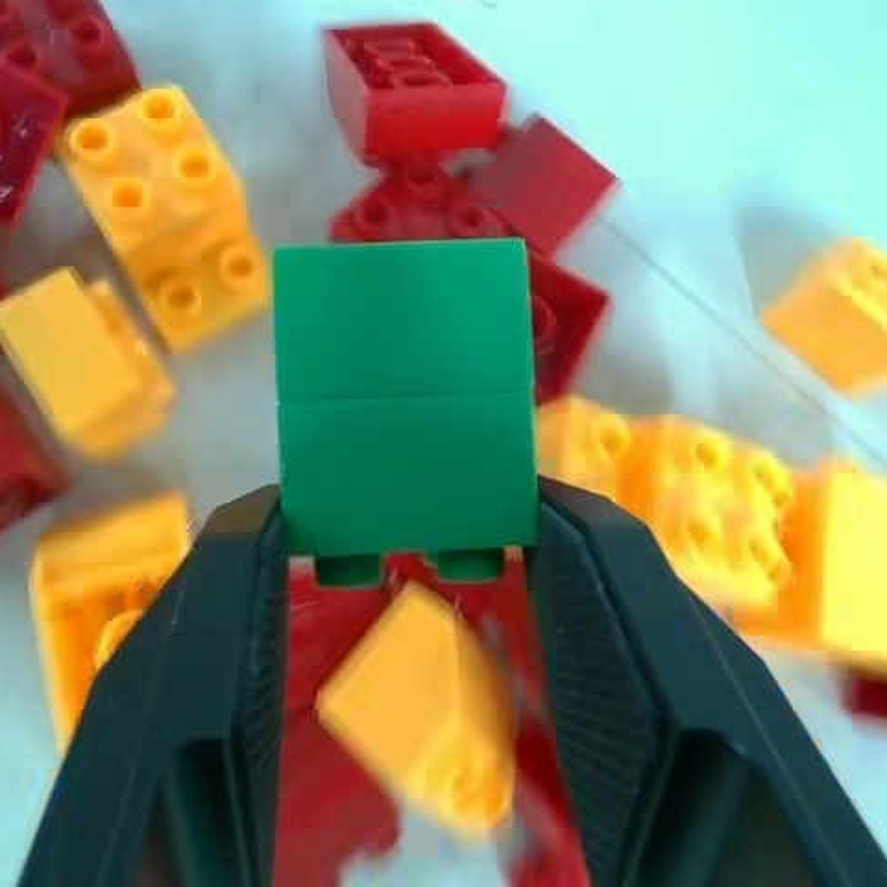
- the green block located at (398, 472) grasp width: 1.9 centimeters
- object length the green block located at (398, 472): 3.1 centimeters
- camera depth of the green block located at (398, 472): 9.1 centimeters
